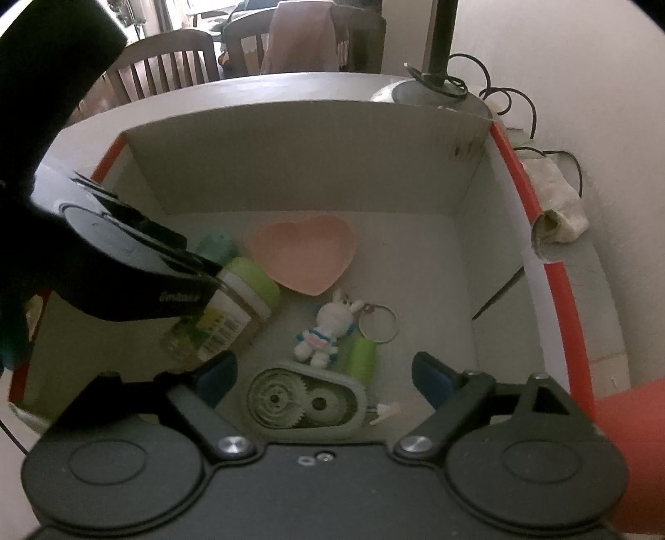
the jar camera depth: 17.5 cm
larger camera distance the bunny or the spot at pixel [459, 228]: The spot at pixel [459, 228]
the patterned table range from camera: Not visible
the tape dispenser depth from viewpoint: 16.3 cm
